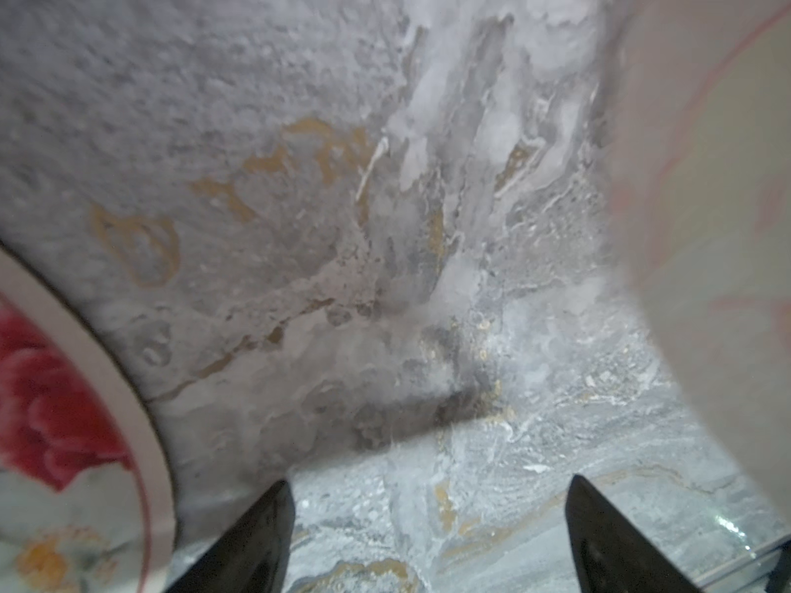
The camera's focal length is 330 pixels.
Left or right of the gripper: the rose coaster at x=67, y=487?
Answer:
Left.
